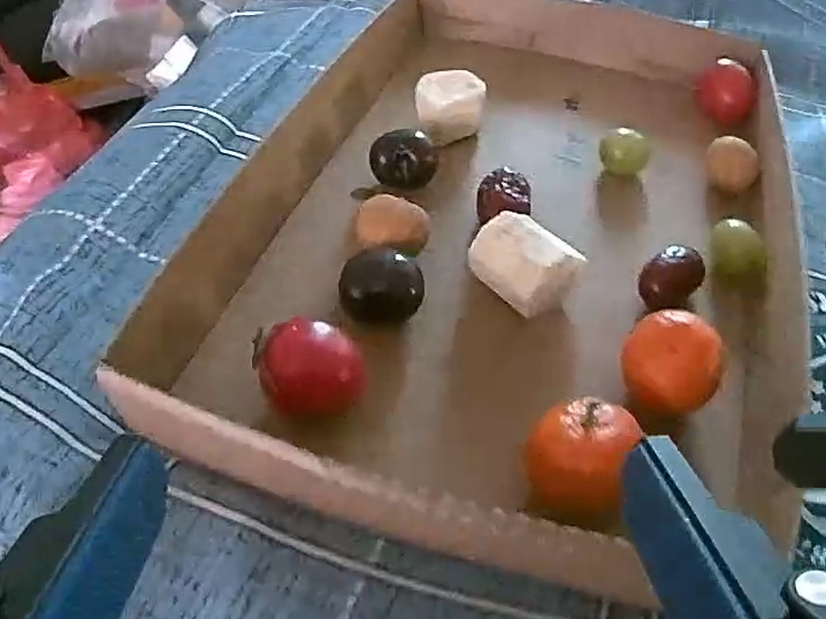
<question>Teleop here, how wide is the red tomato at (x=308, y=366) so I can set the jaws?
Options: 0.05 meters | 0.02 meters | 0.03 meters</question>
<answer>0.03 meters</answer>
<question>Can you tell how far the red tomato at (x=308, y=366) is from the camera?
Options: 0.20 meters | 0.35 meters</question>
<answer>0.20 meters</answer>
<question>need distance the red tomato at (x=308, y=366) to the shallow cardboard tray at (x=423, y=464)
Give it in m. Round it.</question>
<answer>0.05 meters</answer>
